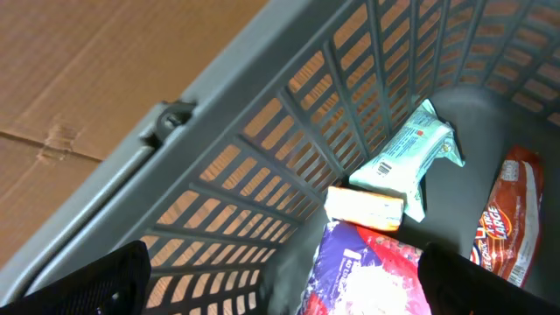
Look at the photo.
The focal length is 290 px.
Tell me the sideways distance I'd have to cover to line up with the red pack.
213 millimetres to the right.
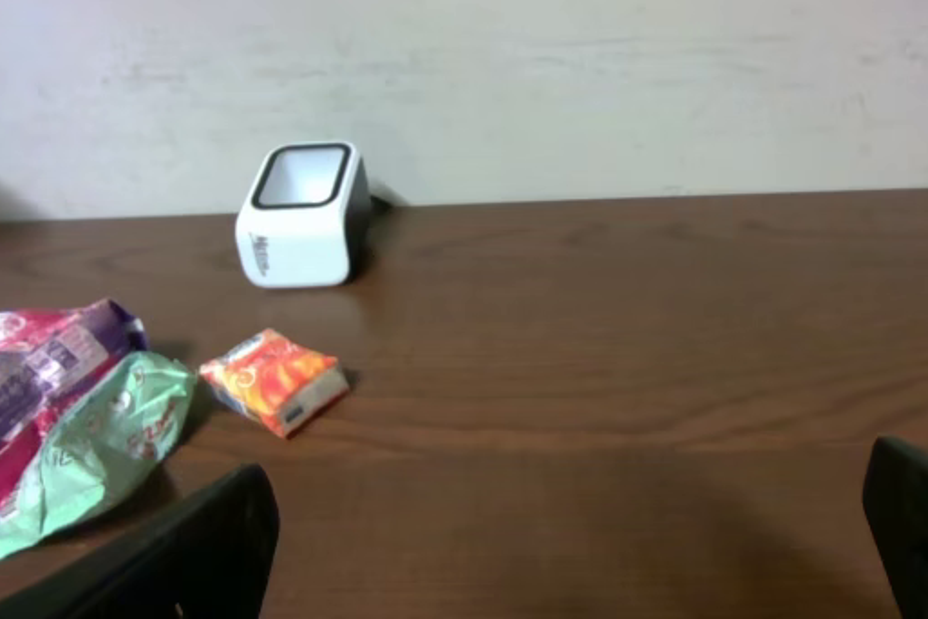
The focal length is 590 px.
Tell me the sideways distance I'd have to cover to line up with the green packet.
231 millimetres to the left.
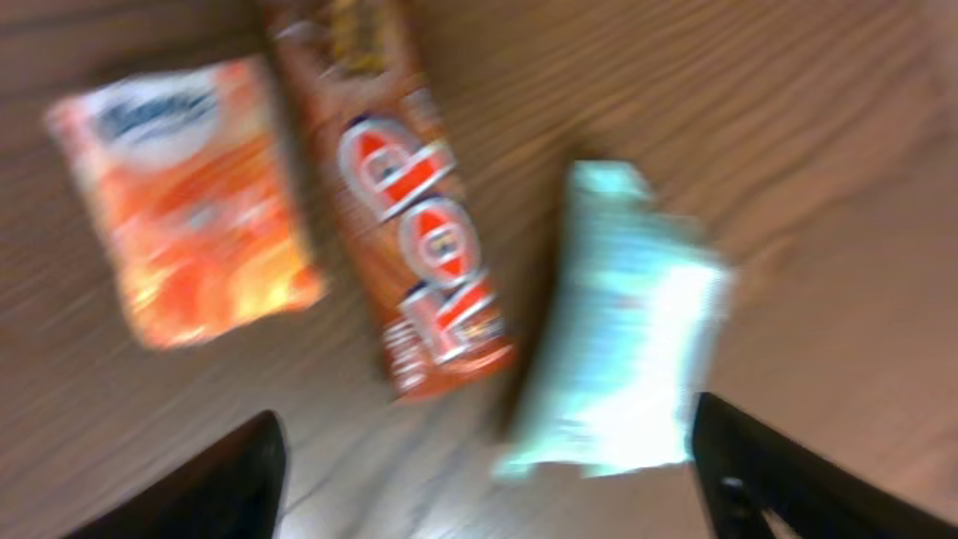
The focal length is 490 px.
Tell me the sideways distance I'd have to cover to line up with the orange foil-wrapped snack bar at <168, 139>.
86 millimetres to the left.
